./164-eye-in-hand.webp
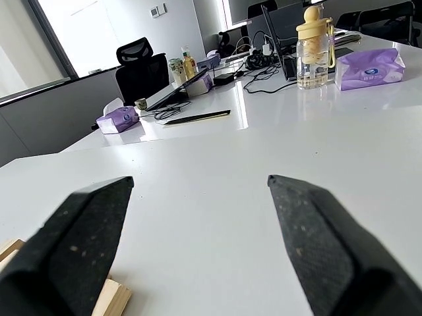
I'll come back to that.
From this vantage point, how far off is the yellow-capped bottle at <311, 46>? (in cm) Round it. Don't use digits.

Fifty-one centimetres

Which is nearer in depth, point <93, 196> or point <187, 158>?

Point <93, 196>

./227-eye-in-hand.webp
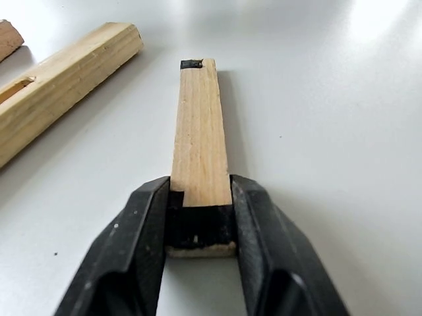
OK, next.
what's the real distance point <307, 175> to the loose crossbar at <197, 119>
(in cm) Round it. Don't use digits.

Seven centimetres

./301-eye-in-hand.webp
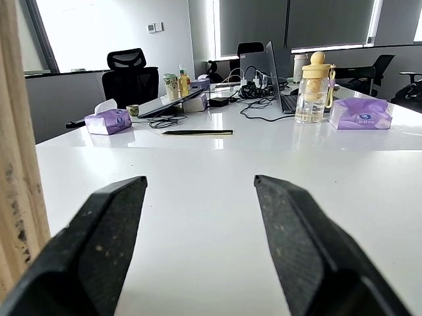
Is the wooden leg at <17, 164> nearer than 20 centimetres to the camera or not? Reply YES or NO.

YES

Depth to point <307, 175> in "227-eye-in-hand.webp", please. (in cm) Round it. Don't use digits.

Eleven centimetres

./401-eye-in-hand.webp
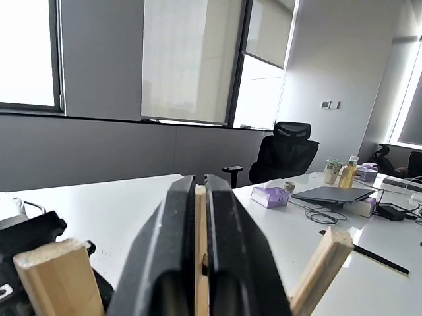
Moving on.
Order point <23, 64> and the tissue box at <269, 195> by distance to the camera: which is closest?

The tissue box at <269, 195>

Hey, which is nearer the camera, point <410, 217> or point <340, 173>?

Point <410, 217>

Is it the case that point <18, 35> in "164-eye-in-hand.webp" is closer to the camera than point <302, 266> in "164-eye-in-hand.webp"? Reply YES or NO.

NO

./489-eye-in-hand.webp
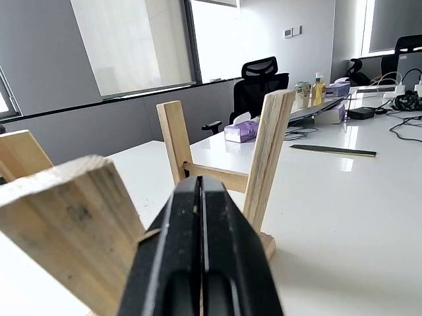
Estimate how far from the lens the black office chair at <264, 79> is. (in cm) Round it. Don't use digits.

One hundred seventy-four centimetres

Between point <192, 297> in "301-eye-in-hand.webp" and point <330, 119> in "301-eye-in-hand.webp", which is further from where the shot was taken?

Point <330, 119> in "301-eye-in-hand.webp"

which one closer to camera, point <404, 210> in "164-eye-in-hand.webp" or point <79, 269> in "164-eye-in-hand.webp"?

Point <79, 269> in "164-eye-in-hand.webp"

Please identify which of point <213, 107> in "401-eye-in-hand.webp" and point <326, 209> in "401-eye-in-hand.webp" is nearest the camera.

Point <326, 209> in "401-eye-in-hand.webp"

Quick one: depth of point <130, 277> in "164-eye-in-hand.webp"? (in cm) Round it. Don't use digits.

Twenty-two centimetres

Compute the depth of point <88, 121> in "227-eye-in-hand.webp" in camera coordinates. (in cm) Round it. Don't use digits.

Fourteen centimetres

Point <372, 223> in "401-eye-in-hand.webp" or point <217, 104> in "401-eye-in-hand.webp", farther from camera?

Point <217, 104> in "401-eye-in-hand.webp"

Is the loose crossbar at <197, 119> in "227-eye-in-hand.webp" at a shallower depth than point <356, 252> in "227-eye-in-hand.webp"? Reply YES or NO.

NO

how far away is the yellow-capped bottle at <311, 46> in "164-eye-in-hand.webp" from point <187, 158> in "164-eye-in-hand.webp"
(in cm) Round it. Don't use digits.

Forty-three centimetres

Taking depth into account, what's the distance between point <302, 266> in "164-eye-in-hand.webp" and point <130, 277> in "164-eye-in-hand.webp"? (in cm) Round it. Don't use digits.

Twenty centimetres

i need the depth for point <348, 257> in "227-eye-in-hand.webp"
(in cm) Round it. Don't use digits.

Eight centimetres

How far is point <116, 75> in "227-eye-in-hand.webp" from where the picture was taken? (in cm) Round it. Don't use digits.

Eighteen centimetres

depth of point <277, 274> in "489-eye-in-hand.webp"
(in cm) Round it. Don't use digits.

Twenty-six centimetres

